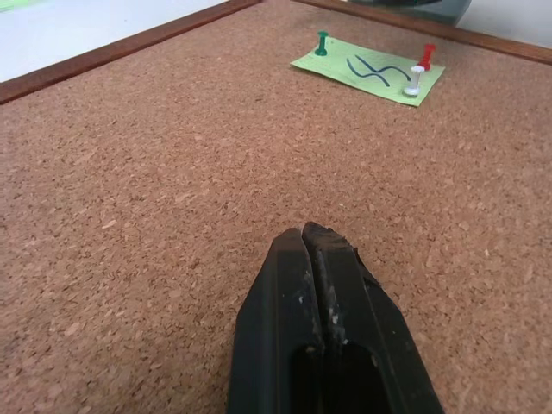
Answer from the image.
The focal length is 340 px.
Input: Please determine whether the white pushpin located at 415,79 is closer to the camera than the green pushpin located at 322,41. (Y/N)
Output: Y
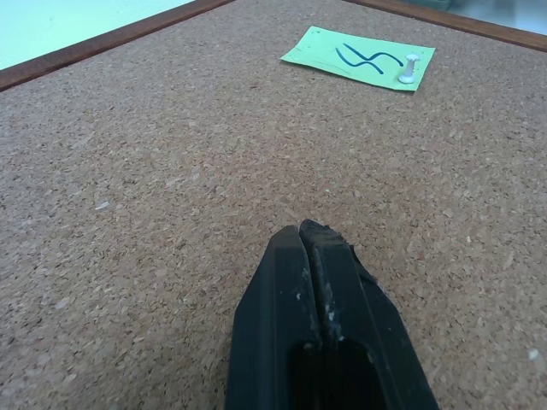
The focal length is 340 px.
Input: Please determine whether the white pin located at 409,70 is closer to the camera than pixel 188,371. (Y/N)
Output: N
